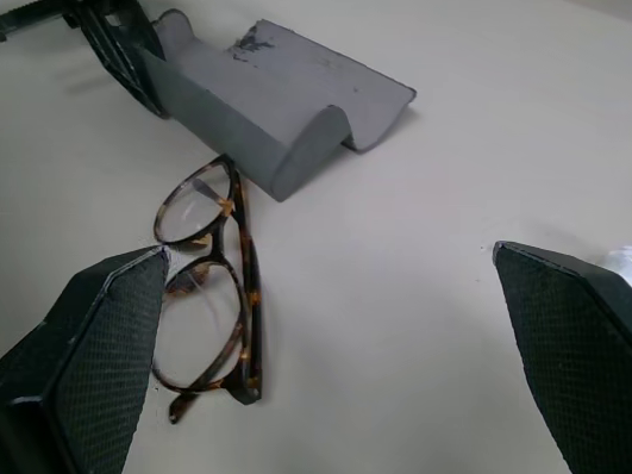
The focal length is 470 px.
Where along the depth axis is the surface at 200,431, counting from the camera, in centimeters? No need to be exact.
I'd estimate 16 centimeters.

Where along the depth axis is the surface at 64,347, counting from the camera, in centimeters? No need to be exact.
I'd estimate 6 centimeters.

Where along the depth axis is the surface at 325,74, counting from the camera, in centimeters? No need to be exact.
I'd estimate 33 centimeters.

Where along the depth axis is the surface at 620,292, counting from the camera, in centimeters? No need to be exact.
I'd estimate 7 centimeters.

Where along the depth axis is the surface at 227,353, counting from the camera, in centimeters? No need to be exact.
I'd estimate 18 centimeters.

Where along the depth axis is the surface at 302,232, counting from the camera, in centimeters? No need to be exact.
I'd estimate 23 centimeters.

